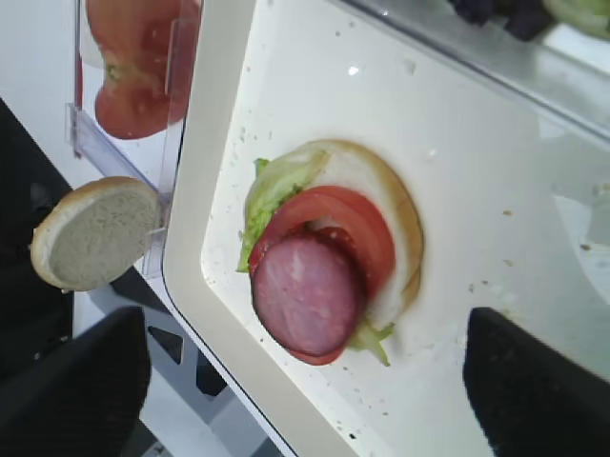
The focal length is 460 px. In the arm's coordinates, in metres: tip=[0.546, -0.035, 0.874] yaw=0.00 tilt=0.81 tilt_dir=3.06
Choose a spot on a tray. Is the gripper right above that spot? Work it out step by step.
Tray: at (502, 181)
Spot straight below the gripper: (480, 248)
Error right in the picture ≈ 0.005 m
Error up in the picture ≈ 0.028 m
Picture right, in the arm's axes = (cos(yaw), sin(yaw)) = (cos(0.00), sin(0.00)) = (1.000, 0.000)
Picture up, in the arm's axes = (-sin(yaw), cos(yaw)) = (0.000, 1.000)
Move = error right * picture right + error up * picture up = 0.005 * (1.000, 0.000) + 0.028 * (0.000, 1.000) = (0.005, 0.028) m
Target = tip + move = (0.546, -0.035) + (0.005, 0.028) = (0.551, -0.007) m
Length of the move = sqrt(0.005^2 + 0.028^2) = 0.028 m
Lined up (within 0.02 m)? 0.028 >= 0.02, so no
